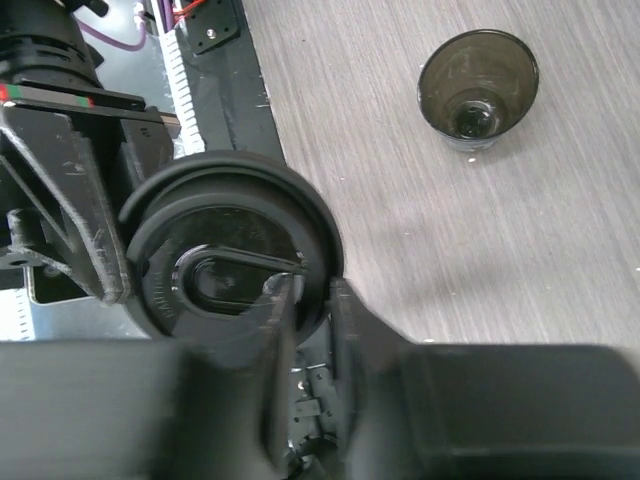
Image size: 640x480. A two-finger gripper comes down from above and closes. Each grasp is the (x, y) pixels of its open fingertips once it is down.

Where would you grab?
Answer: [[479, 121], [513, 161]]

